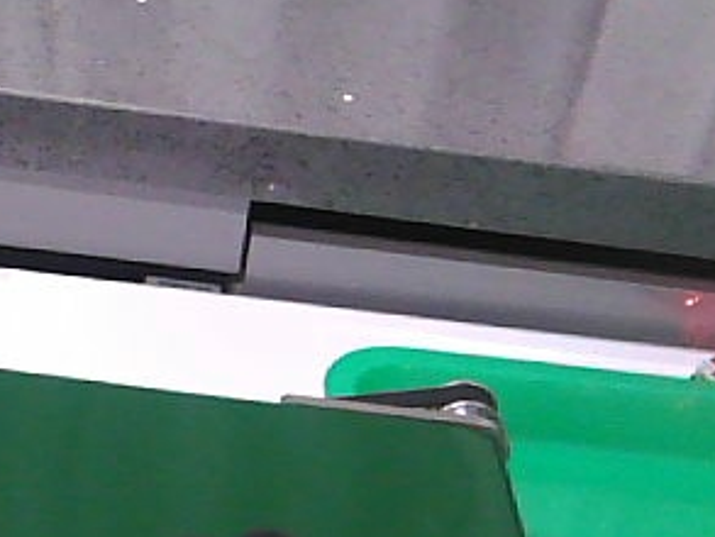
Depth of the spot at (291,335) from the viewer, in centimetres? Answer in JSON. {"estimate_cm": 58.8}
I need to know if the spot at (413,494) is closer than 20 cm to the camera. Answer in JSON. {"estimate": false}
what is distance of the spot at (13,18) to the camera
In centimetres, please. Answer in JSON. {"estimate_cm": 63.0}
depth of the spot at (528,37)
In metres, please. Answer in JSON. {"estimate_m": 0.753}
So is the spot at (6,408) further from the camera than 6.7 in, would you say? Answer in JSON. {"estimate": true}
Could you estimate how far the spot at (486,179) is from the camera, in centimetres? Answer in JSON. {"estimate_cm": 58.4}
